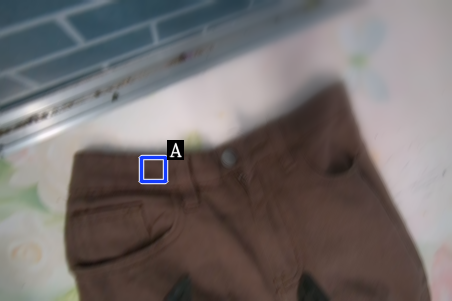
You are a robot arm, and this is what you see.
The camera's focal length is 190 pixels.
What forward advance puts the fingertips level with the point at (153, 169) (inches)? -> 4.4 inches
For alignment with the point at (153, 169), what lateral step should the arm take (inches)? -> Left by 3.5 inches
